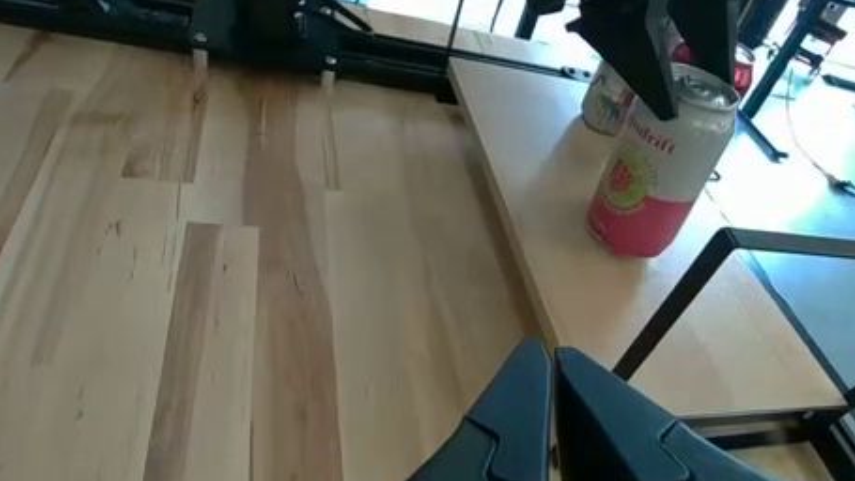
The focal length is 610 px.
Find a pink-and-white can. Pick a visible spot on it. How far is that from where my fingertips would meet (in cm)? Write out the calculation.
Where the fingertips would meet: at (566, 369), depth ≈ 10.9 cm
Pink-and-white can: at (668, 151), depth ≈ 37.8 cm
Ahead = object depth - fingertip depth = 37.8 - 10.9 = 26.9 cm
Right of the fingertips ≈ 8.9 cm
Down from the fingertips ≈ -8.9 cm
Total distance = sqrt(ahead^2 + right^2 + down^2) = sqrt(26.9^2 + 8.9^2 + (-8.9)^2) = 29.7 cm
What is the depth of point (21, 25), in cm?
48.4
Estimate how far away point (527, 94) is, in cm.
57.8
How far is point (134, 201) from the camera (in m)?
0.389
